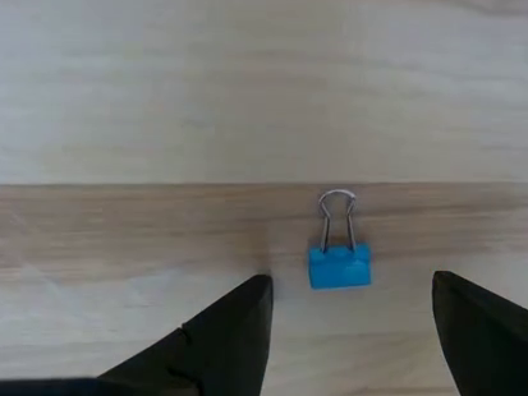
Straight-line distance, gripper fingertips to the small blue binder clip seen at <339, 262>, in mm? Approximately 12 mm.
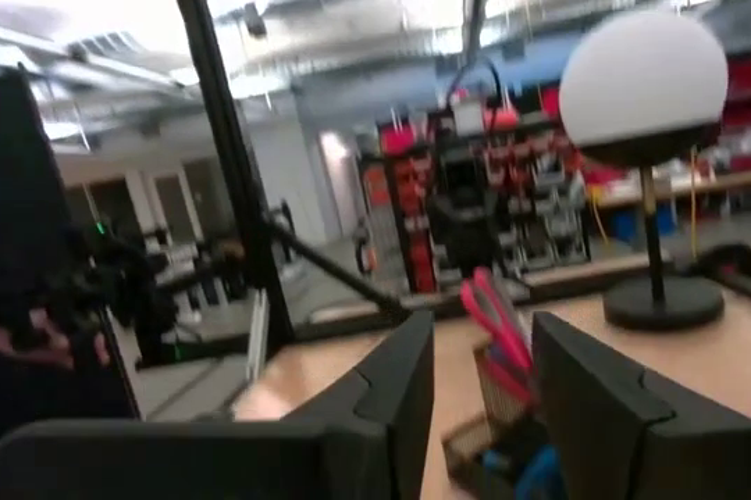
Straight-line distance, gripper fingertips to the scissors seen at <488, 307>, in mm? Approximately 285 mm.
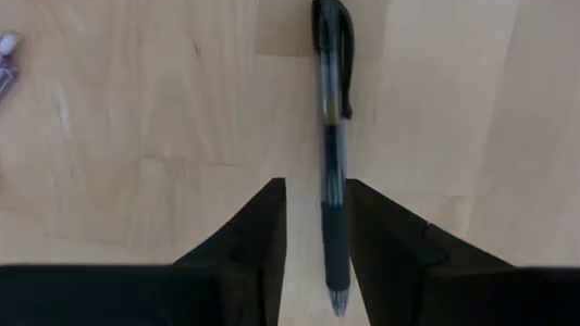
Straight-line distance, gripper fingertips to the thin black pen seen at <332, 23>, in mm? Approximately 63 mm.
